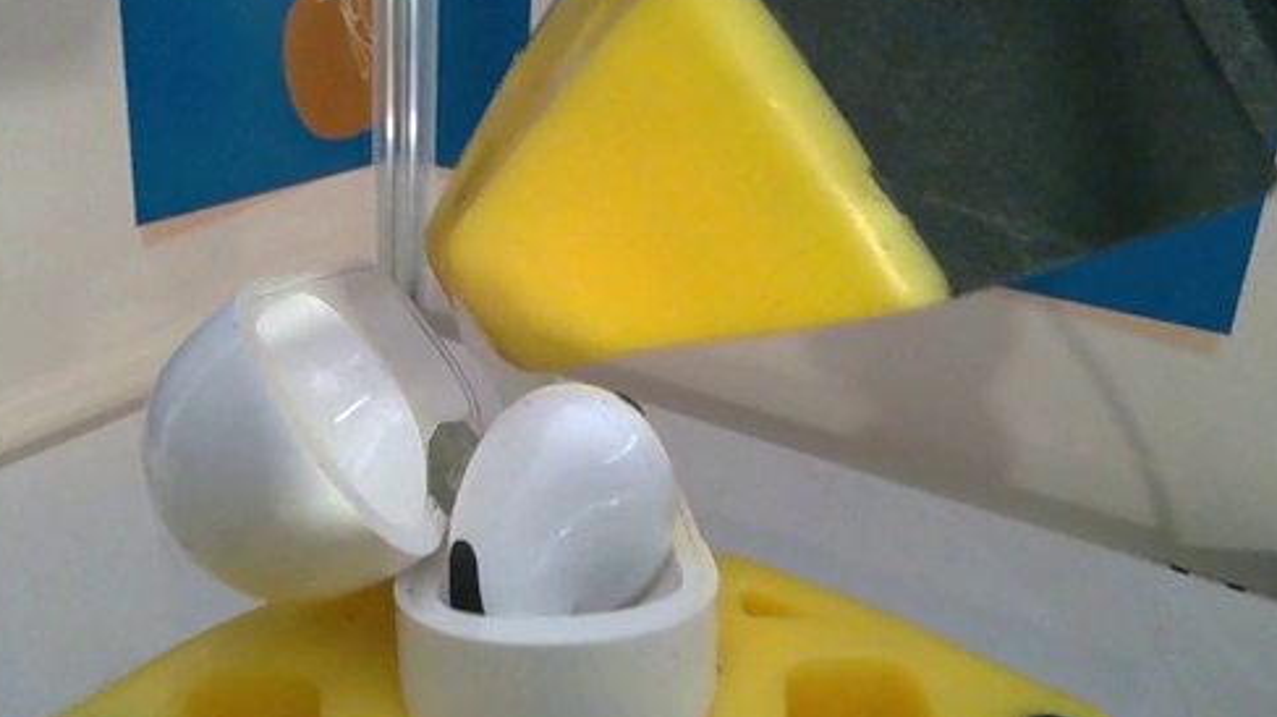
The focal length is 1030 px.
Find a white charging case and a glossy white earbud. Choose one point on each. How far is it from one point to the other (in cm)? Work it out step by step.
White charging case: pixel (553, 707), depth ≈ 5.7 cm
Glossy white earbud: pixel (561, 495), depth ≈ 6.5 cm
Gap across the image ≈ 1.0 cm
Depth gap = 6.5 - 5.7 = 0.8 cm
Total distance = sqrt(gap across the image^2 + depth gap^2) = sqrt(1.0^2 + 0.8^2) = 1.3 cm
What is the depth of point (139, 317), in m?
0.748
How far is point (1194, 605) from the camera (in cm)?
56.9
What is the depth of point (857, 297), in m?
0.078
